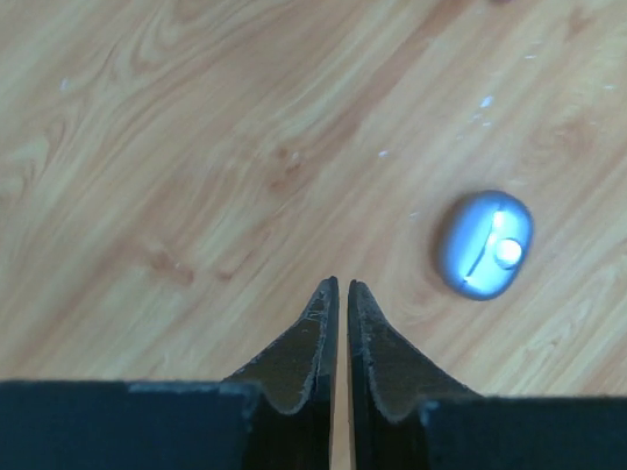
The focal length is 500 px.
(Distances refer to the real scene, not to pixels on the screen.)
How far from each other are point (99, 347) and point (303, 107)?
0.180 meters

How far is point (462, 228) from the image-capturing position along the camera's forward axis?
0.898ft

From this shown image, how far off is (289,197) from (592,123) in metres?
0.191

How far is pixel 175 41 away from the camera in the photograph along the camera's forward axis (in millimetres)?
291

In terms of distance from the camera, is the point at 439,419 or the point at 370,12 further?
the point at 370,12

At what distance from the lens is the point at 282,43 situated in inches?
11.48

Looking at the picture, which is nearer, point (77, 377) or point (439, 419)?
point (439, 419)

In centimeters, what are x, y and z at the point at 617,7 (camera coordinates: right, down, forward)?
(18.7, -14.1, 29.4)

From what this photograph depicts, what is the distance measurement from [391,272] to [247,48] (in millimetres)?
155

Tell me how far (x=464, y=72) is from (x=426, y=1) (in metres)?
0.048

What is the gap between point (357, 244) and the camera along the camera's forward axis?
0.296m

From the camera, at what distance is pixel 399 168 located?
0.967 ft

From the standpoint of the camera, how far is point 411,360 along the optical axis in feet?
0.293

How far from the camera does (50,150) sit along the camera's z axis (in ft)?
0.955

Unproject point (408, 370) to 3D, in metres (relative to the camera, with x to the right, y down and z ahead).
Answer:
(0.016, 0.023, 0.083)

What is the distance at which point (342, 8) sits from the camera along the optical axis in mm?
292

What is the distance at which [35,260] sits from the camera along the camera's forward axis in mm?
293

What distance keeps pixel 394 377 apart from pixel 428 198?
0.227m

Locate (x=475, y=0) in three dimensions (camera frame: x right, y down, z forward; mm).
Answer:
(97, -141, 293)

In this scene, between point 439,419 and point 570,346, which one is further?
point 570,346

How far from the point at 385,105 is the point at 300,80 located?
52mm
